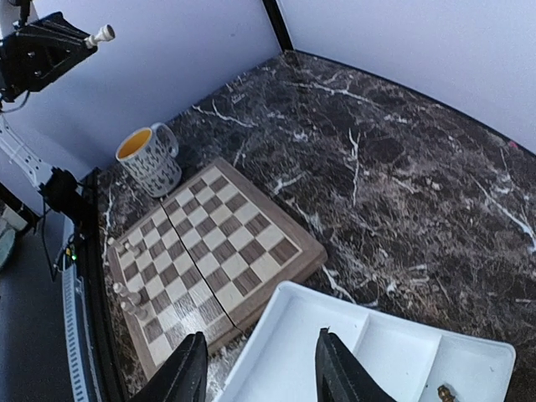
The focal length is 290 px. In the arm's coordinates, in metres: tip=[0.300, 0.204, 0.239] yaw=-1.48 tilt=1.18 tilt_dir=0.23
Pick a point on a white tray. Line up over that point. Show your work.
White tray: pixel (412, 358)
Spot straight below the gripper: (331, 383)
Gap right in the image ~ 0.089 m
Gap up in the image ~ 0.011 m
Image right, in the arm's axes = (cos(yaw), sin(yaw)) = (cos(-1.48), sin(-1.48)) = (0.091, -0.996)
Image up, in the arm's axes = (-sin(yaw), cos(yaw)) = (0.996, 0.091)
Move = gap right * image right + gap up * image up = 0.089 * (0.091, -0.996) + 0.011 * (0.996, 0.091) = (0.019, -0.088) m
New position = tip + move = (0.300, 0.204) + (0.019, -0.088) = (0.319, 0.116) m
Length of the move = sqrt(0.019**2 + (-0.088)**2) = 0.090 m
Lined up already (within 0.02 m)? 0.090 >= 0.02, so no
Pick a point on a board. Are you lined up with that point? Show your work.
Board: pixel (216, 246)
Spot straight below the gripper: (331, 383)
Gap right in the image ~ -0.136 m
Gap up in the image ~ 0.191 m
Image right, in the arm's axes = (cos(yaw), sin(yaw)) = (cos(-1.48), sin(-1.48)) = (0.091, -0.996)
Image up, in the arm's axes = (-sin(yaw), cos(yaw)) = (0.996, 0.091)
Move = gap right * image right + gap up * image up = -0.136 * (0.091, -0.996) + 0.191 * (0.996, 0.091) = (0.178, 0.153) m
New position = tip + move = (0.300, 0.204) + (0.178, 0.153) = (0.478, 0.357) m
Length of the move = sqrt(0.178**2 + 0.153**2) = 0.235 m
Lined up (within 0.02 m)? 0.235 >= 0.02, so no
